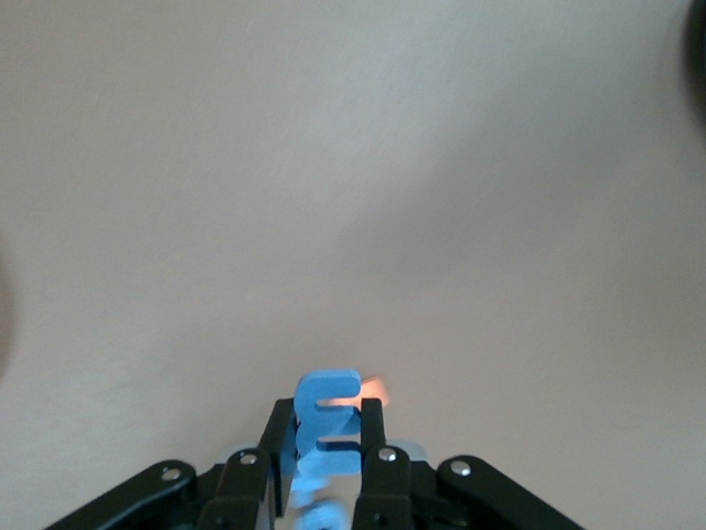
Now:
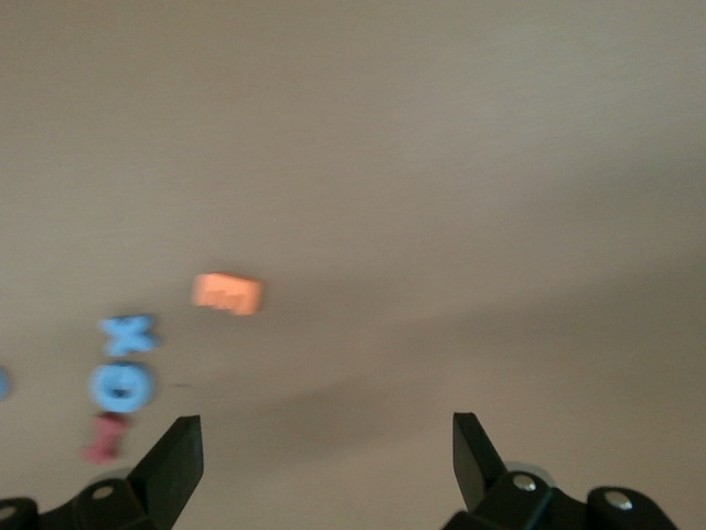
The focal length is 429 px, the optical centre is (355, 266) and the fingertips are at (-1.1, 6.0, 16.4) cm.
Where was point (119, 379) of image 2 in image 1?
[320, 520]
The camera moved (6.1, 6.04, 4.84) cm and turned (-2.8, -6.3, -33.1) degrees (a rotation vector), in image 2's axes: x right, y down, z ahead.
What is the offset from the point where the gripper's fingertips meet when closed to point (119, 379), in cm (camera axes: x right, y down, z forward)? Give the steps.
Match in image 1: (320, 520)
Lens distortion: small
Corrected for the turn = (320, 520) rotated by (2.8, 6.3, 33.1) degrees = (244, 445)
Disparity in x = 244 − 119 = 125 px
Pixels from centre = 244 − 355 = -111 px
Depth = (focal length × move right − pixels from centre × move ahead) ÷ disparity = (429 × 6.1 − (-111) × 4.84) ÷ 125 = (2616.9 − (-537.24)) ÷ 125 = 3154.14 ÷ 125 = 25.2 cm
Right of the camera ≈ -14.0 cm
Down from the camera ≈ 6.7 cm
Offset = (right, down, depth) − fingertips = (-14.0, 6.7, 25.2) − (-1.1, 6.0, 16.4) = (-12.9, 0.7, 8.8) cm
Between the fingers? no
